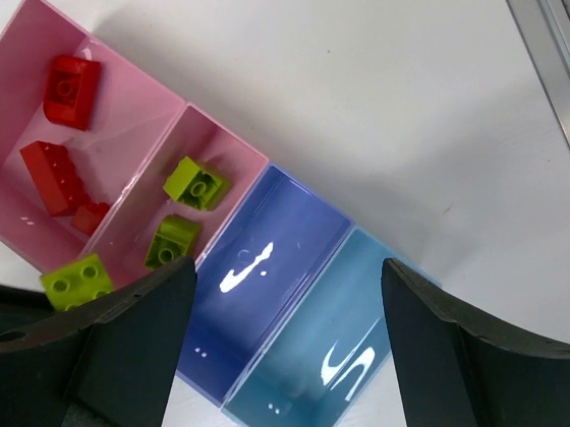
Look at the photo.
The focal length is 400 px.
depth to the light blue box located at (x=354, y=310) (cm) = 34.6
nearer item, pixel (x=38, y=283) vs pixel (x=135, y=183) = pixel (x=135, y=183)
pixel (x=419, y=94) range from camera (cm) = 34.0
pixel (x=537, y=100) observed depth (cm) = 32.8
pixel (x=121, y=169) z-depth (cm) = 36.9
depth to pixel (x=132, y=401) (cm) = 9.9
pixel (x=245, y=287) z-depth (cm) = 35.7
distance pixel (x=121, y=169) to the light blue box located at (x=354, y=310) (cm) = 24.5
